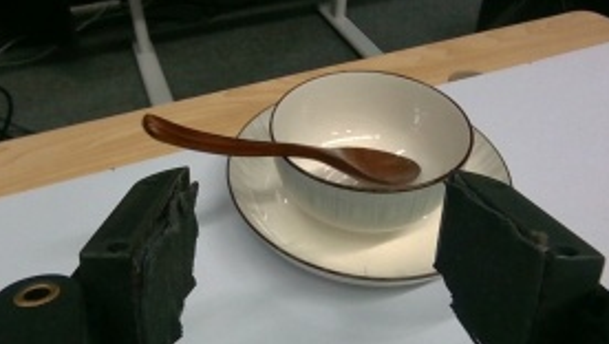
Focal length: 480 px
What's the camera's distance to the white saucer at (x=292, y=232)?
The white saucer at (x=292, y=232) sits about 29.8 cm away.

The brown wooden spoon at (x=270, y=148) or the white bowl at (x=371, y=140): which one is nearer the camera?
Looks like the brown wooden spoon.

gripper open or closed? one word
Open

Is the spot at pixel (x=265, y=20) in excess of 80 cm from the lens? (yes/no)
yes

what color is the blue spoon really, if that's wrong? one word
Brown

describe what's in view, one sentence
A bowl sits on a saucer with a wooden spoon resting in it, on a table covered by a white sheet, with the gripper's dark jaws on either side.

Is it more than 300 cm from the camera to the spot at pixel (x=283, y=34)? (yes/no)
no

